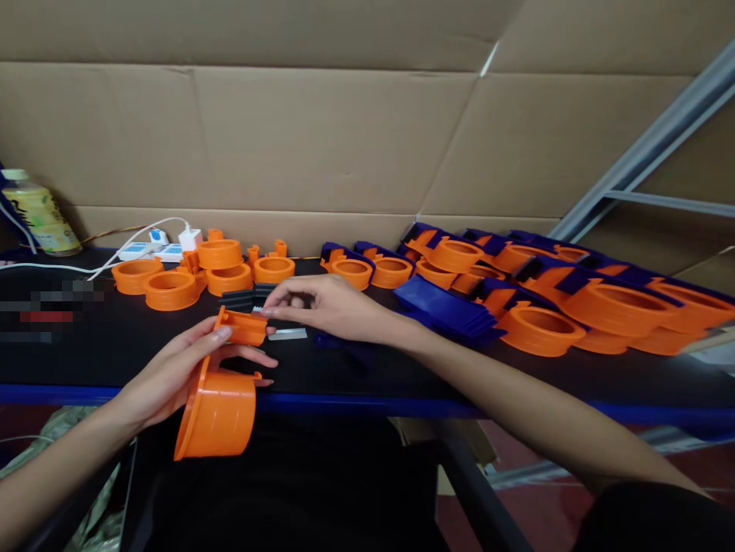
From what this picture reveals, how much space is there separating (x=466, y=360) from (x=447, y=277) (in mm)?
289

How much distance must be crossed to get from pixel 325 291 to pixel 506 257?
0.428 m

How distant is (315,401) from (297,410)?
26mm

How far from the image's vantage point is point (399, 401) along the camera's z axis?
357 mm

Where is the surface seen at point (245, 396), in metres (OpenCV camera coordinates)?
(-0.096, 0.130, 0.183)

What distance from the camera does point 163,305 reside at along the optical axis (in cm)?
29.8

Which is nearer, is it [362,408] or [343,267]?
[362,408]

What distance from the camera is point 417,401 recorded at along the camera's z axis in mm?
367

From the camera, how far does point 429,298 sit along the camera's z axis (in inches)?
17.15

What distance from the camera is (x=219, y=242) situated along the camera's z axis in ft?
1.187

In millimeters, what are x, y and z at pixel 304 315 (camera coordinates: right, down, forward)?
(-59, 50, 234)

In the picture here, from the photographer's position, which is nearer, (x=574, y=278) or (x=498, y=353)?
(x=498, y=353)

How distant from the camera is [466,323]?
1.321ft

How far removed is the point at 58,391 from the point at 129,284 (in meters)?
0.493

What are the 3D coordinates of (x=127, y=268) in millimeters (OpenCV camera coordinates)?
(-370, -14, 290)

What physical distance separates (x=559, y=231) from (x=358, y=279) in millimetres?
461

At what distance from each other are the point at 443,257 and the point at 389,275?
0.102m

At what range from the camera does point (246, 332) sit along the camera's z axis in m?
0.241

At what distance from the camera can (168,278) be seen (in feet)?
0.965

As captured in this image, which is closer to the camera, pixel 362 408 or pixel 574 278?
pixel 362 408

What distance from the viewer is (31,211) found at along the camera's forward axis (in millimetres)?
255
